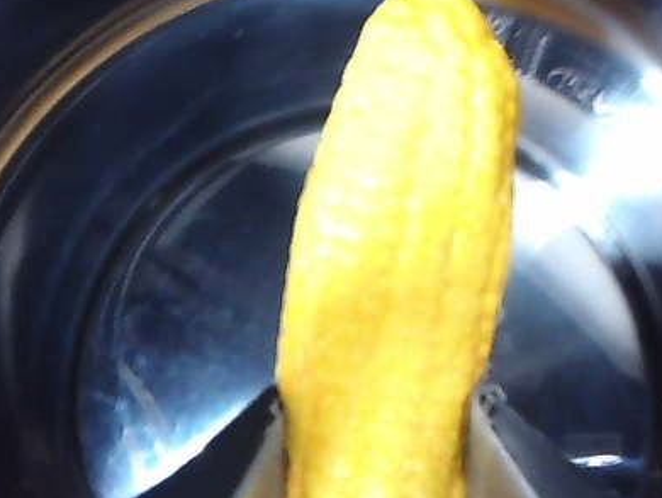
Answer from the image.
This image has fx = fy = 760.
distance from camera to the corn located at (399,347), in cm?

11.8

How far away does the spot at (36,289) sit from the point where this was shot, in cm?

17.6

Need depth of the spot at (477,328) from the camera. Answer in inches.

4.7

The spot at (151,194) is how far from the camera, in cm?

18.5

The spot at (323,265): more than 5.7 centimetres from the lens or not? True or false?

True.

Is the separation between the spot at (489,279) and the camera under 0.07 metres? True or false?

False.

